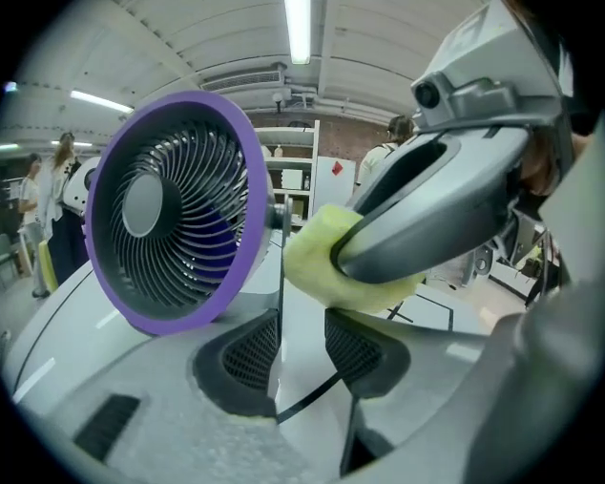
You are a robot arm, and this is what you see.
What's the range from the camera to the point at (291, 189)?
about 187 centimeters
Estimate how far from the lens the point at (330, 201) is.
about 190 centimeters
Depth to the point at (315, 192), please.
about 186 centimeters
